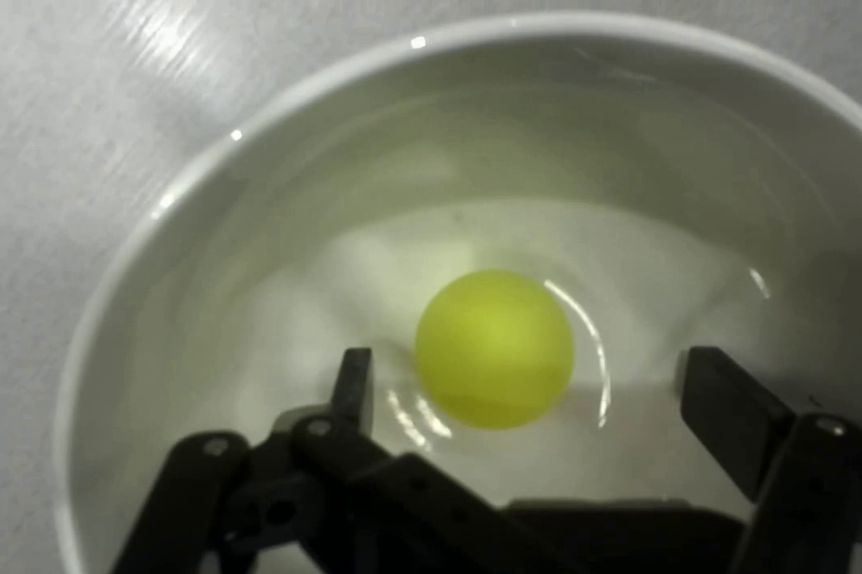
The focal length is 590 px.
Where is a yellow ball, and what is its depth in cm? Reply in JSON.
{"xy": [493, 330], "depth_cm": 14.7}
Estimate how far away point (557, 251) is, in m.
0.161
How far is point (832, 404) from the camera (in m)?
0.136
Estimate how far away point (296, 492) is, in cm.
11.3
